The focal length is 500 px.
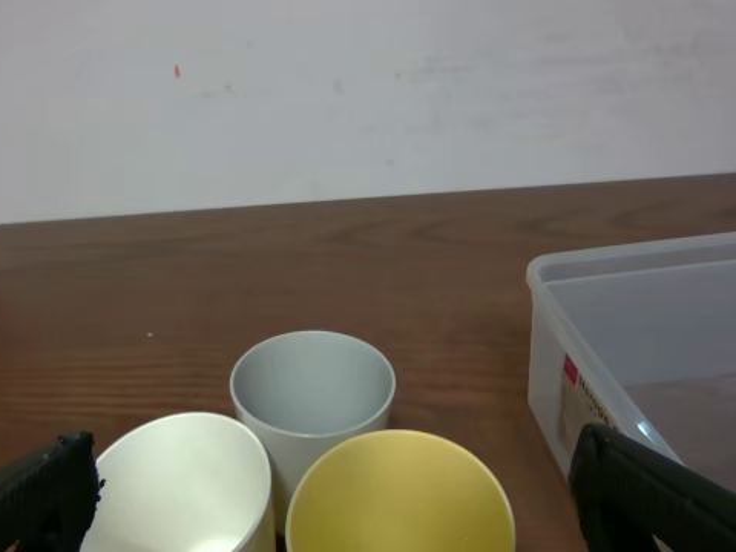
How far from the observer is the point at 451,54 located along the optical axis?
514 mm

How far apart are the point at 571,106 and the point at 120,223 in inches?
21.11

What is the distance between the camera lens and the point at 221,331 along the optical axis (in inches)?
15.79

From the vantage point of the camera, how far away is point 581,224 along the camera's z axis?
1.713 feet

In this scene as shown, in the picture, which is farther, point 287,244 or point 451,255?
point 287,244

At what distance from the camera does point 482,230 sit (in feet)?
1.718

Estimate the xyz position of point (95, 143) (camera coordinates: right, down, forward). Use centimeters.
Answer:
(-32.0, -15.6, 55.9)

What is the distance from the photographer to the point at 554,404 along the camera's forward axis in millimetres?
278

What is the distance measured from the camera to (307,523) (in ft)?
0.603

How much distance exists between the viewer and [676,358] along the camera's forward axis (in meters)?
0.329

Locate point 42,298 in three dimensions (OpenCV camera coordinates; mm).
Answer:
(-318, 22, 458)

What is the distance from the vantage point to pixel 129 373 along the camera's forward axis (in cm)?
36.1

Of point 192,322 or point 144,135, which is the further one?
point 144,135

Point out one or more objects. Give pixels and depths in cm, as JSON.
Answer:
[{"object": "cups", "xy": [312, 390], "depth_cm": 27.4}]

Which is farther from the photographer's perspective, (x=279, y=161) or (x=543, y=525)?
(x=279, y=161)

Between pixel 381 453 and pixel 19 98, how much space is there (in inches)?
23.10

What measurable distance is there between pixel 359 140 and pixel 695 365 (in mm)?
376

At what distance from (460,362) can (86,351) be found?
29.4 centimetres
